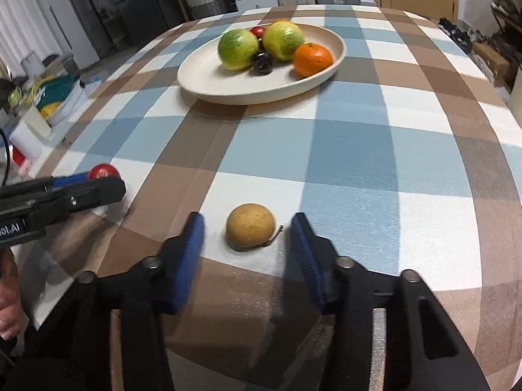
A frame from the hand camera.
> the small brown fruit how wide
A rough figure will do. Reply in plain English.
Roughly 26 mm.
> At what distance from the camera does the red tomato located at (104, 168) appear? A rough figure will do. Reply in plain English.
Its depth is about 145 mm.
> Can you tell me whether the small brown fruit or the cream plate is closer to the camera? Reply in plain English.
The small brown fruit, I think.
